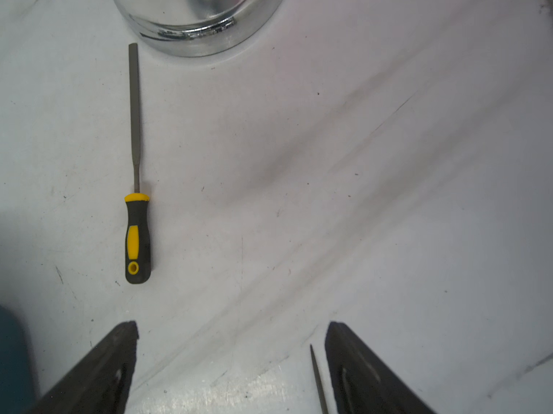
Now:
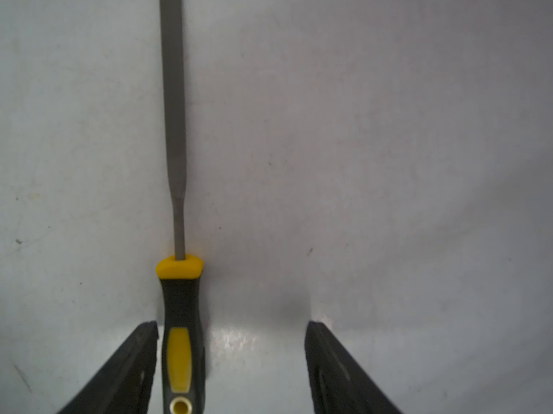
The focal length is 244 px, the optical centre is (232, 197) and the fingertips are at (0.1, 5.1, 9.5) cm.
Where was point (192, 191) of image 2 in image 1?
[144, 162]
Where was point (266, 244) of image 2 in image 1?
[181, 186]
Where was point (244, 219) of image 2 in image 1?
[169, 174]
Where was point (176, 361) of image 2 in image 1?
[131, 244]
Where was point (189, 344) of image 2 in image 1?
[138, 234]
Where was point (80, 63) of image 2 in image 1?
[97, 112]
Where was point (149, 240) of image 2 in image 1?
[124, 190]
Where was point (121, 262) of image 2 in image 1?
[111, 202]
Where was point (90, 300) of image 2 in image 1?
[95, 226]
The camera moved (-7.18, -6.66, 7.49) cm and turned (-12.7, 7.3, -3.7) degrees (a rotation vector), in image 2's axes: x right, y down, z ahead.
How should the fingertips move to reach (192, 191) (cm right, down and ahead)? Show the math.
Match in image 1: (144, 162)
Lens distortion: small
Without the rotation = (144, 162) rotated by (12.7, -7.3, 3.7) degrees = (104, 92)
Shift in y = 92 - 191 = -99 px
Pixels from centre = 92 - 197 = -105 px
Depth = (focal length × move down - pixels from centre × move ahead) / shift = (244 × (-6.66) - (-105) × 7.49) / (-99) = (-1625.04 - (-786.45)) / (-99) = -838.59 / (-99) = 8.5 cm
Right of the camera = (x - centre x) × depth / focal length = (192 - 232) × 8.5 / 244 = -1.4 cm
Down from the camera = (y - centre y) × depth / focal length = (191 - 197) × 8.5 / 244 = -0.2 cm
Offset = (right, down, depth) - fingertips = (-1.4, -0.2, 8.5) - (0.1, 5.1, 9.5) = (-1.5, -5.3, -1.0) cm
Would the fingertips close on that exact spot? no
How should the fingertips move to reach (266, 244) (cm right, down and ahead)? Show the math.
Match in image 1: (181, 186)
Lens distortion: small
Without the rotation = (181, 186) rotated by (12.7, -7.3, 3.7) degrees = (147, 124)
Shift in y = 124 - 244 = -120 px
Pixels from centre = 124 - 197 = -73 px
Depth = (focal length × move down - pixels from centre × move ahead) / shift = (244 × (-6.66) - (-73) × 7.49) / (-120) = (-1625.04 - (-546.77)) / (-120) = -1078.27 / (-120) = 9.0 cm
Right of the camera = (x - centre x) × depth / focal length = (266 - 232) × 9.0 / 244 = 1.3 cm
Down from the camera = (y - centre y) × depth / focal length = (244 - 197) × 9.0 / 244 = 1.7 cm
Offset = (right, down, depth) - fingertips = (1.3, 1.7, 9.0) - (0.1, 5.1, 9.5) = (1.2, -3.4, -0.5) cm
Would the fingertips close on that exact spot? no
